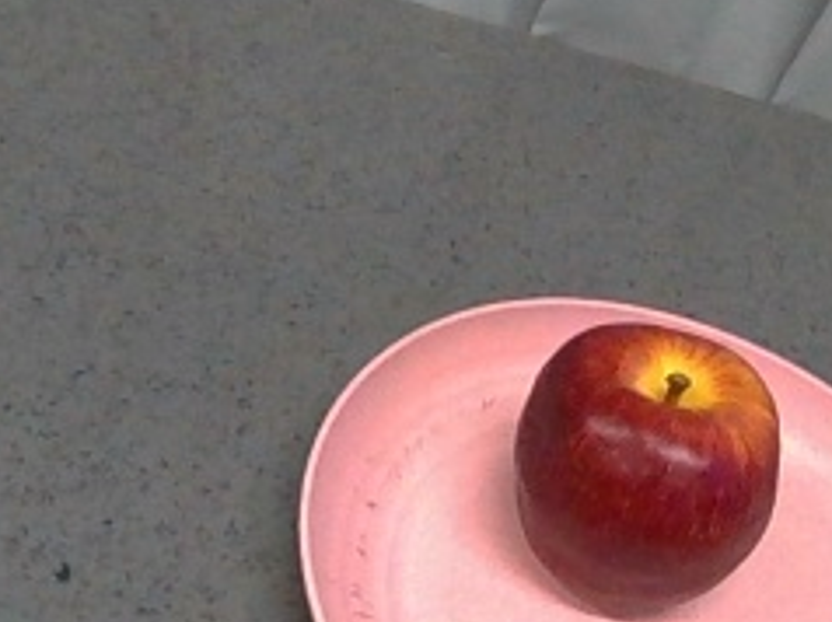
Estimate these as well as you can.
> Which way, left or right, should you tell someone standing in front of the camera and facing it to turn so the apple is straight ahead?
left
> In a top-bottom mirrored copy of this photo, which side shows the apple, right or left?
right
